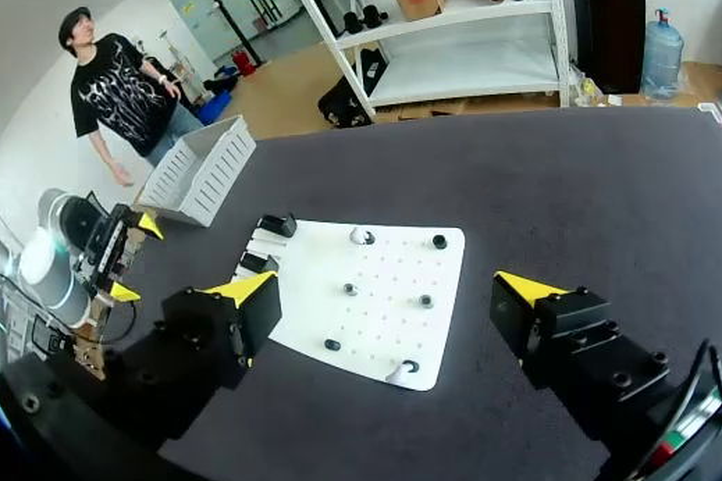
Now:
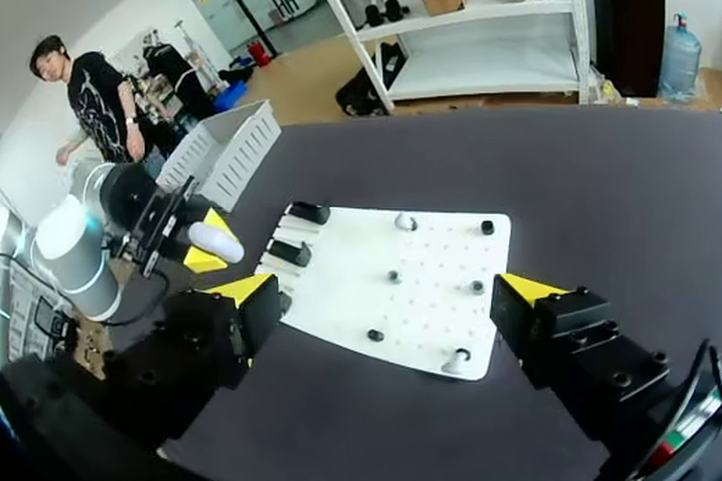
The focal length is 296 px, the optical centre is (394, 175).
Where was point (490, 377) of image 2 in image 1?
[439, 388]
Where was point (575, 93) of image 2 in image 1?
[555, 93]
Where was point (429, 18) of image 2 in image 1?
[406, 24]
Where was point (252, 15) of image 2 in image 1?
[236, 24]
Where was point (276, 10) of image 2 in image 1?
[259, 18]
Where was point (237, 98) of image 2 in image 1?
[222, 108]
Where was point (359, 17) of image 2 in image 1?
[339, 24]
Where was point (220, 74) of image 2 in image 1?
[205, 84]
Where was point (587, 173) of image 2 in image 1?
[546, 182]
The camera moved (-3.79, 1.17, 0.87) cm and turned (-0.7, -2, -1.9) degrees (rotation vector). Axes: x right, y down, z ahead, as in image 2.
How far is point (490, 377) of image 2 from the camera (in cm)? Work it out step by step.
In image 1: (439, 388)
Lens distortion: too large to triangulate
Depth ≈ 18.8 cm
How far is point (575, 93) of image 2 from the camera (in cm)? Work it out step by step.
In image 1: (555, 93)
Lens distortion: too large to triangulate
Depth ≈ 131.1 cm
